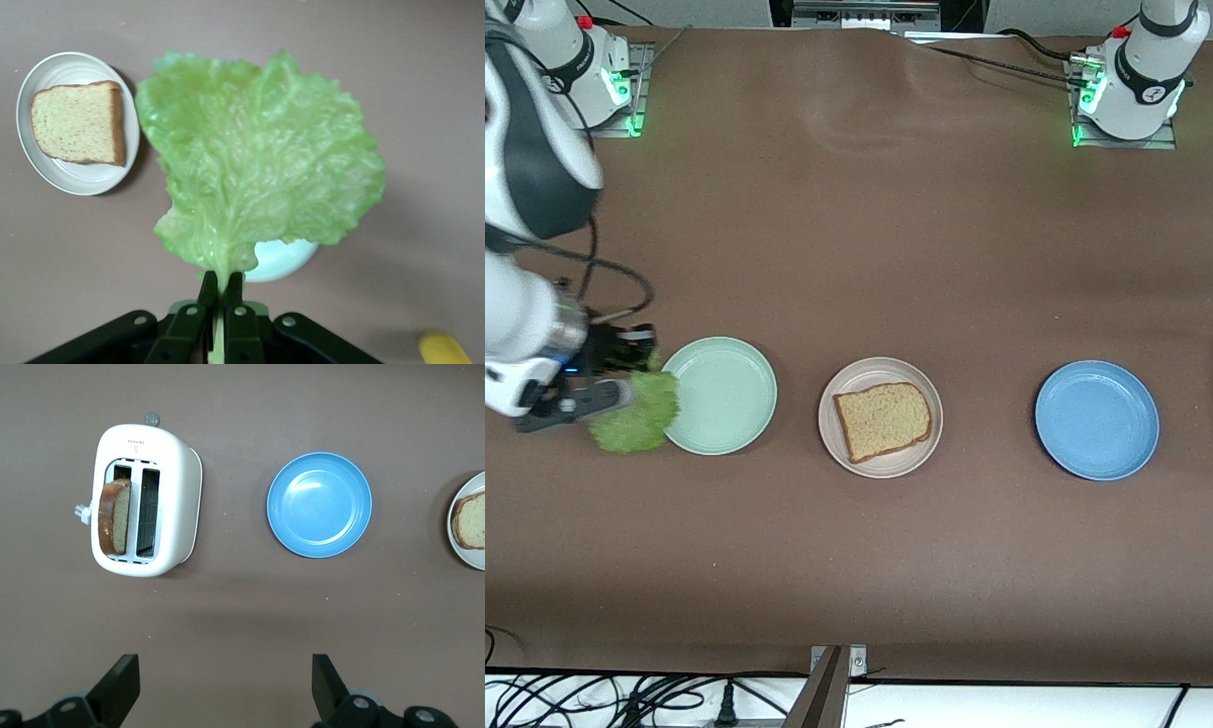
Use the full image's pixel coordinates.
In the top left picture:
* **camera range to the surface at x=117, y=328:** 4.1in.
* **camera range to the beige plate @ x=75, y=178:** 17.5in.
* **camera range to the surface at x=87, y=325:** 20.0in.
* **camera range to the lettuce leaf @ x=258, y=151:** 5.3in.
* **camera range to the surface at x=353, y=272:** 15.5in.
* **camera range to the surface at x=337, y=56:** 13.9in.
